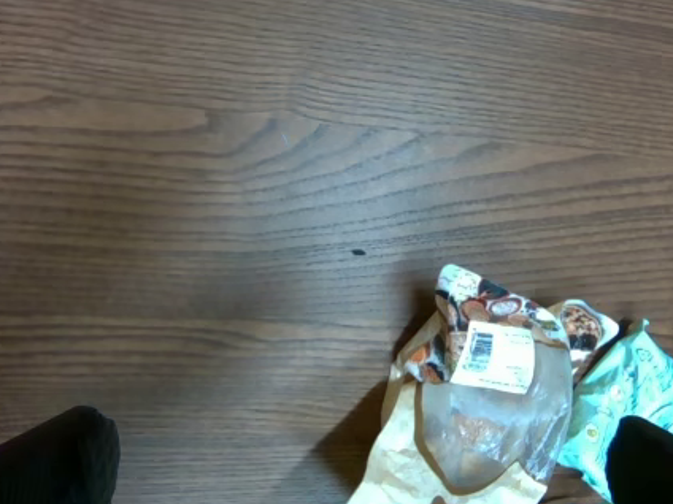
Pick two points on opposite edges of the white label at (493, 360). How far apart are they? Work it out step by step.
Actual span ≈ 3.7 cm
Edges: (489, 387), (499, 325)
Apparent span = √((499 − 489)² + (387 − 325)²) = 63 px
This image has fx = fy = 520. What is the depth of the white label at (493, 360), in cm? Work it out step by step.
Distance = focal length × actual span ÷ apparent span = 520 × 3.7 ÷ 63 = 30.5 cm
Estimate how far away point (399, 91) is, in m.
0.32
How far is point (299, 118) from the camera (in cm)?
31.2
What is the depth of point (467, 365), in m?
0.29
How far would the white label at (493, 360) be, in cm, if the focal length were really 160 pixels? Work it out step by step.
Distance = focal length × actual span ÷ apparent span = 160 × 3.7 ÷ 63 = 9.4 cm
